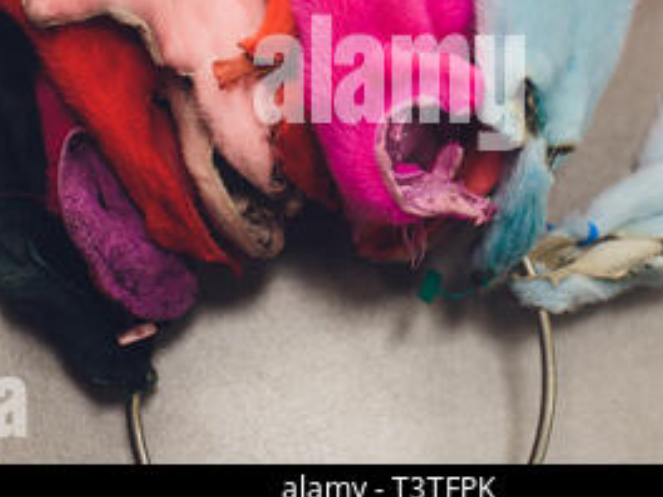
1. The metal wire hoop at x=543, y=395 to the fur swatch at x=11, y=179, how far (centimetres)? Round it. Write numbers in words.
sixteen centimetres
